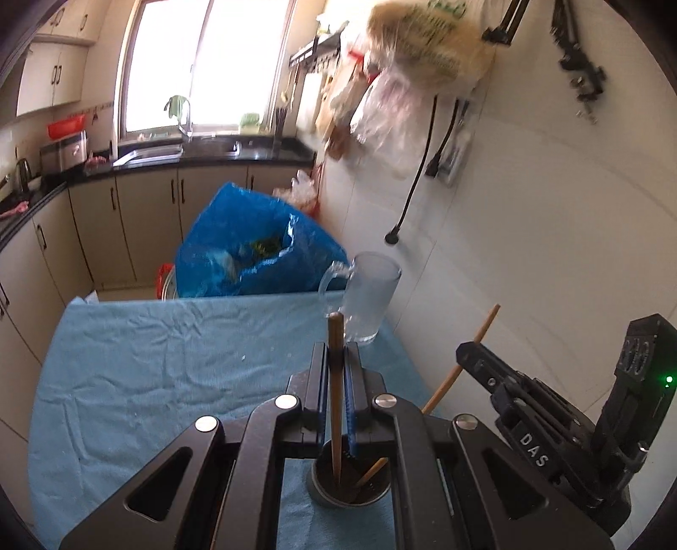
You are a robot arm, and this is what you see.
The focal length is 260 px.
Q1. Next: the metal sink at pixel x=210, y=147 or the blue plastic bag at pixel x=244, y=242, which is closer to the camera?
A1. blue plastic bag

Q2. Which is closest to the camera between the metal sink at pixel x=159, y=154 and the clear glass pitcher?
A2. clear glass pitcher

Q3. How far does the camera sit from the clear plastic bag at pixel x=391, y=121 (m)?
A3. 0.495

